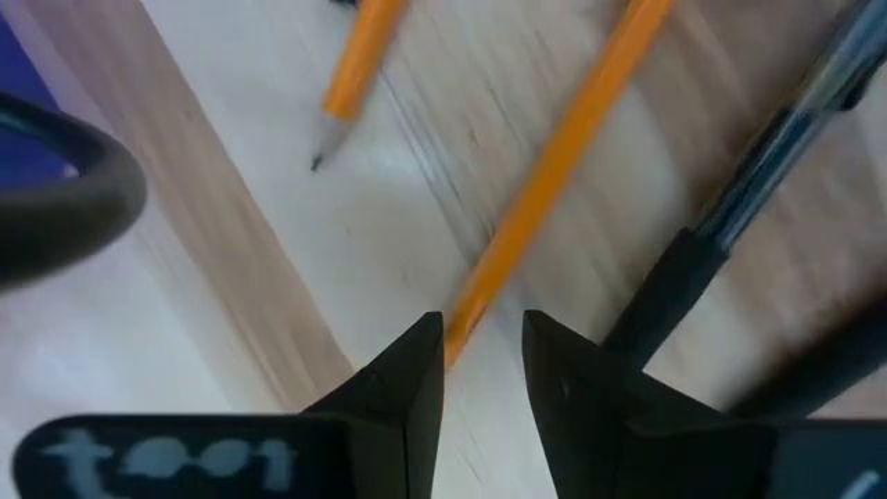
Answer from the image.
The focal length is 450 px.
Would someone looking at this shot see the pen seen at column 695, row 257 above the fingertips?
Yep.
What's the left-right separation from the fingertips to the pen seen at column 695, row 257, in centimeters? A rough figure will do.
Right by 4 cm.
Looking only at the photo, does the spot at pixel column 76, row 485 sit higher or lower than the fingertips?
Lower.
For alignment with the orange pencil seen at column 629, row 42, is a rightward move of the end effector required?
Yep.
